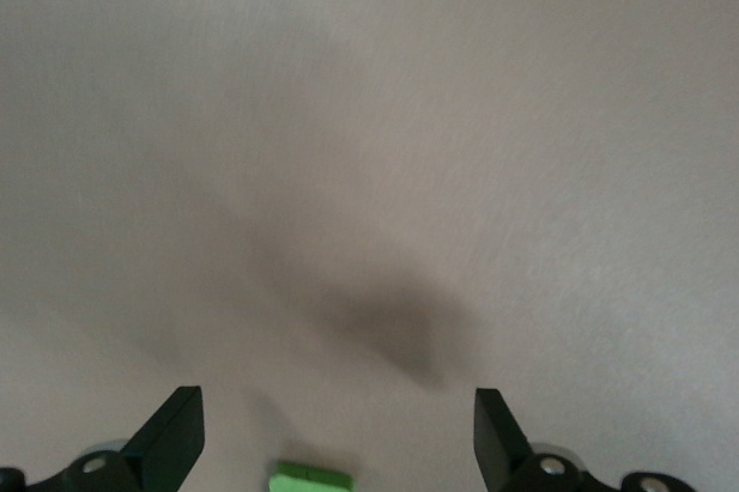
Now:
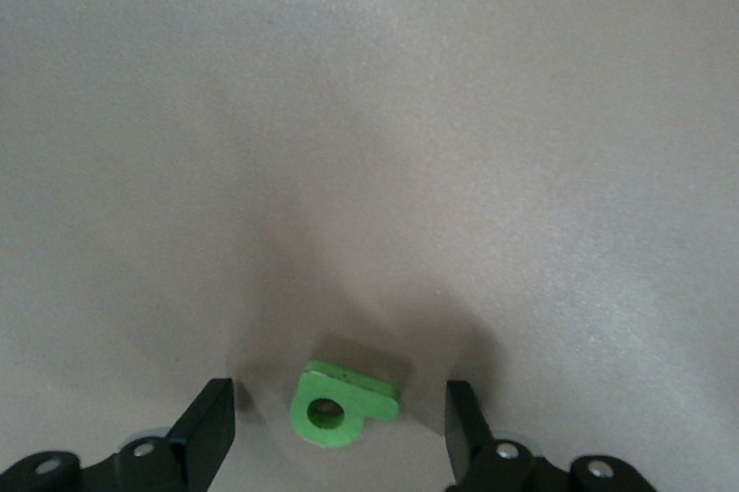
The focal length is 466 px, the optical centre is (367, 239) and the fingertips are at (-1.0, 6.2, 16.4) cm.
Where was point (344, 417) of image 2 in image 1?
out of view
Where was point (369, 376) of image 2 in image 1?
[326, 472]
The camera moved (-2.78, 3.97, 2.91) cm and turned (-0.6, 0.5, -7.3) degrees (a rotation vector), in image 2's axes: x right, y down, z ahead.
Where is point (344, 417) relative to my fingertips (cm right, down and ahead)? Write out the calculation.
Match in image 1: out of view, so can't triangulate
Estimated depth ~ 14.4 cm
Right of the camera = (x - centre x) * depth / focal length = (344 - 367) * 14.4 / 466 = -0.7 cm
Down from the camera = (y - centre y) * depth / focal length = (417 - 239) * 14.4 / 466 = 5.5 cm
From the fingertips = (right, down, depth) - fingertips = (-0.7, 5.5, 14.4) - (-1.0, 6.2, 16.4) = (0.3, -0.7, -2.0) cm
Would closing now pinch that exact spot? yes
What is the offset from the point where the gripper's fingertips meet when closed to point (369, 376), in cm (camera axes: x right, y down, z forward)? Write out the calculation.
Match in image 1: (326, 472)
Lens distortion: small
With the camera's turn undone = (326, 472) rotated by (0.6, -0.5, 7.3) degrees = (293, 459)
Shift in y = 459 - 376 = 83 px
Pixels from centre = 459 - 239 = 220 px
Depth = (focal length * move down - pixels from centre * move ahead) / shift = (466 * 3.97 - 220 * 2.91) / 83 = (1850.02 - 640.2) / 83 = 1209.82 / 83 = 14.6 cm
Right of the camera = (x - centre x) * depth / focal length = (369 - 367) * 14.6 / 466 = 0.1 cm
Down from the camera = (y - centre y) * depth / focal length = (376 - 239) * 14.6 / 466 = 4.3 cm
From the fingertips = (right, down, depth) - fingertips = (0.1, 4.3, 14.6) - (-1.0, 6.2, 16.4) = (1.1, -1.9, -1.8) cm
Would closing now pinch that exact spot? no
